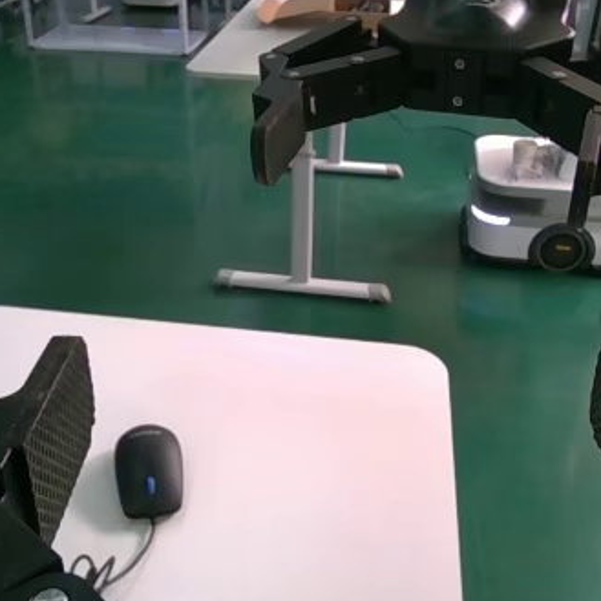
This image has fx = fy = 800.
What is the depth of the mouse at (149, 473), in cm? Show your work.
Actual span ~ 7.6 cm
Edge pixels: (145, 426), (154, 517)
Apparent span = sqrt((154 - 145)**2 + (517 - 426)**2) = 91 px
Distance from the camera = focal length * actual span / apparent span = 800 * 7.6 / 91 = 66.8 cm
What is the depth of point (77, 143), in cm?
330.2
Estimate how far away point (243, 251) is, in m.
2.615
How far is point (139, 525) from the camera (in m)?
0.655
